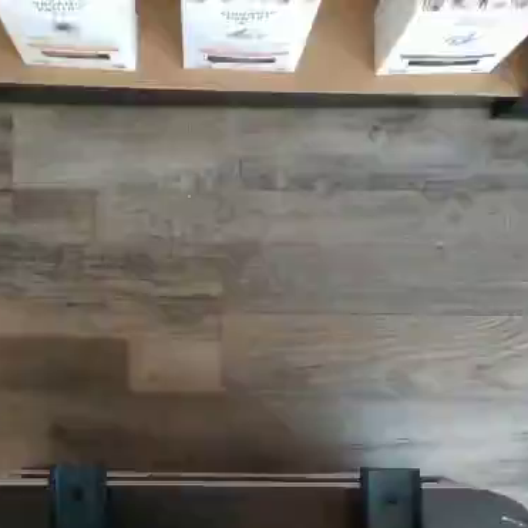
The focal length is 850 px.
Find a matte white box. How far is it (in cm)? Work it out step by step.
Position in the image: (424, 36)
Opposite edges: (375, 37), (524, 37)
Apparent size = 524 - 375 = 149 px
Actual size ≈ 15.7 cm
Distance from the camera = focal length × actual size / apparent size = 850 × 15.7 / 149 = 89.6 cm
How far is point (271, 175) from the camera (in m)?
1.000
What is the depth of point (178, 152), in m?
1.004
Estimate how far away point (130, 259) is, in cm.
100.7
